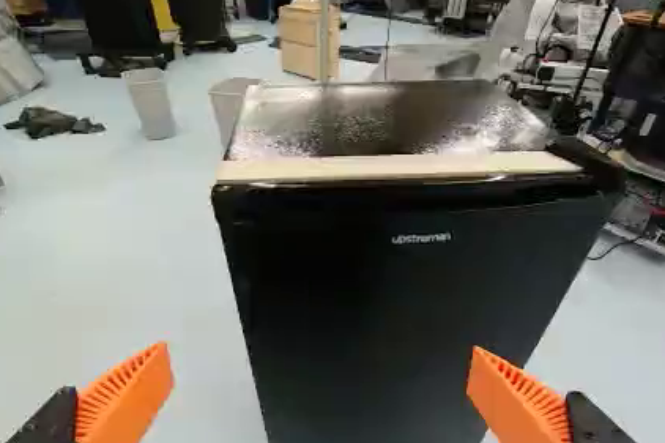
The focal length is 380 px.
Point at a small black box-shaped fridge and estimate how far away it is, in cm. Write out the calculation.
Pixel: (388, 305)
Edges: (233, 288), (578, 271)
Apparent span = √((578 − 233)² + (288 − 271)²) = 345 px
Real span ≈ 45.9 cm
Depth = focal length × real span ÷ apparent span = 380 × 45.9 ÷ 345 = 50.6 cm
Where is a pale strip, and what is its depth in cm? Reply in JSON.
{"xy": [396, 167], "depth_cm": 44.8}
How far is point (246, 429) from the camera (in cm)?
103.3
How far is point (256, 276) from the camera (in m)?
0.477
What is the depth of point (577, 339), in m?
1.268
